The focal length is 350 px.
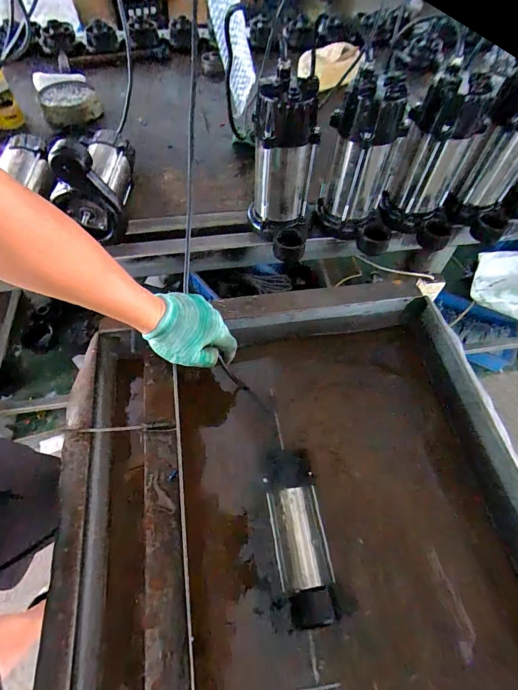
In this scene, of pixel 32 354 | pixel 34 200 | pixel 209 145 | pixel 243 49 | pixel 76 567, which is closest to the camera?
pixel 34 200

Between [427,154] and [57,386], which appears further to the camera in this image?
[57,386]

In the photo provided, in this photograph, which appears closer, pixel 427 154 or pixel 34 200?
pixel 34 200

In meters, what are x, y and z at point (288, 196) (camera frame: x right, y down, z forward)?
(0.051, -0.260, 0.607)

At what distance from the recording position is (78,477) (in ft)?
1.418

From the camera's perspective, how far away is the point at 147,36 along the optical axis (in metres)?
1.015

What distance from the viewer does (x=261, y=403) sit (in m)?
0.626

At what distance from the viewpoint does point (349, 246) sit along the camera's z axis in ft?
2.268

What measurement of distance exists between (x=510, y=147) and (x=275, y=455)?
0.651m

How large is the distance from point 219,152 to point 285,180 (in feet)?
1.110

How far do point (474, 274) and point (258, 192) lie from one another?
1.373 meters

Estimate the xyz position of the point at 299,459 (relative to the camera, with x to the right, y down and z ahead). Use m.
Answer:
(0.068, 0.192, 0.582)

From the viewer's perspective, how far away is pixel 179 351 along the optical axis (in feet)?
1.495

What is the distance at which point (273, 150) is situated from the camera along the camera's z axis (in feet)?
1.720

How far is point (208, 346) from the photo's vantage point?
1.589 feet

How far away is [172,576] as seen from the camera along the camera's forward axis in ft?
1.253

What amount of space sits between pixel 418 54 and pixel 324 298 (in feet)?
4.045

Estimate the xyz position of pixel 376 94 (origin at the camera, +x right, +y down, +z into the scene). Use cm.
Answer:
(16.6, -35.3, 48.9)

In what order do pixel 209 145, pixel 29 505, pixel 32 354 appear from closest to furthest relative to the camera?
pixel 29 505 → pixel 209 145 → pixel 32 354

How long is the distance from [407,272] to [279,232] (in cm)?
36.1

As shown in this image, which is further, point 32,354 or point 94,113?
point 32,354

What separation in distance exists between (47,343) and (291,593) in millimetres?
1314

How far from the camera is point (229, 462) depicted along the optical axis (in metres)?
0.573
